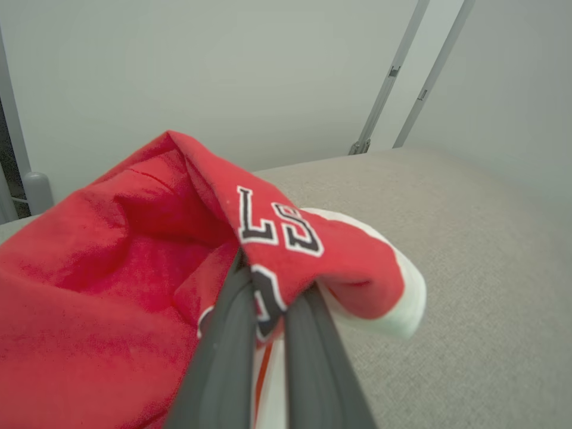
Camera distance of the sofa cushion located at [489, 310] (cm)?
32.1
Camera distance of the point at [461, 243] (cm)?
41.5
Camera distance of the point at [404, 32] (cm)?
93.1
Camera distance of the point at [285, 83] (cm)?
75.1
